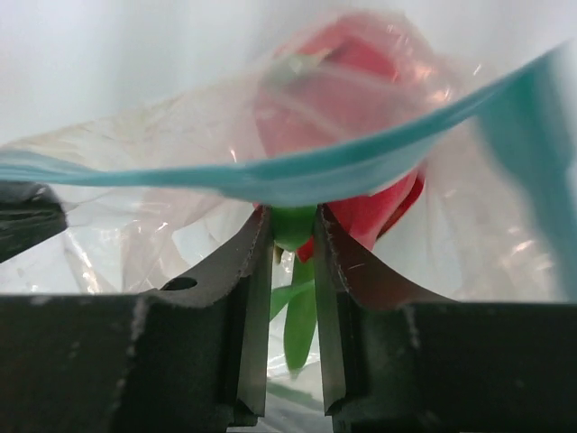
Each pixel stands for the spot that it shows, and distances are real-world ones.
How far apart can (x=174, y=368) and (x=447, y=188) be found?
8.56 inches

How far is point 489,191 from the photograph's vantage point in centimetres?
21.9

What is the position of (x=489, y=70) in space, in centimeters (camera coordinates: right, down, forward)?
(12.6, -8.3, 21.8)

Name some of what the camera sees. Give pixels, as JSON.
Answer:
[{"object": "fake food", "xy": [334, 98]}]

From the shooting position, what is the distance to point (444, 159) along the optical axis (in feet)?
0.731

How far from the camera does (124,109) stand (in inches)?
11.28

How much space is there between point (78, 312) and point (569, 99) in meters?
0.265

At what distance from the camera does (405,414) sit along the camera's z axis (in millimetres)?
40

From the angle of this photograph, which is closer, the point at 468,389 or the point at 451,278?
the point at 468,389

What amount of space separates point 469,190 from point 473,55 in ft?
0.285

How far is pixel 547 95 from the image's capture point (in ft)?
0.681

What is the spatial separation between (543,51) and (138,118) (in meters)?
0.289

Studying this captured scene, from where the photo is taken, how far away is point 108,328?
35 mm

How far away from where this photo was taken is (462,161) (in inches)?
8.79

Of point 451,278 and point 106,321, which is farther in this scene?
point 451,278

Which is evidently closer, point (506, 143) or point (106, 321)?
point (106, 321)

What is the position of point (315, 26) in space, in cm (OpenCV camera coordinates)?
(1.7, -12.5, 24.6)

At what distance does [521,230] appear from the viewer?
0.216 meters
